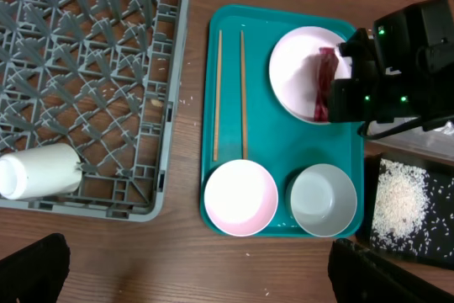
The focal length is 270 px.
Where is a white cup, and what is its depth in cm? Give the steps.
Position in the image: (37, 172)
Edge pixels: (33, 148), (41, 196)
Size in the image = sqrt((41 - 33)^2 + (196 - 148)^2) = 49 px
Actual size: about 6.4 cm
Distance from the camera = focal length * actual size / size in the image = 270 * 6.4 / 49 = 35.3 cm
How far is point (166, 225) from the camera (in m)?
0.460
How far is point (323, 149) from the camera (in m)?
0.514
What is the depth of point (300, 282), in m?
0.483
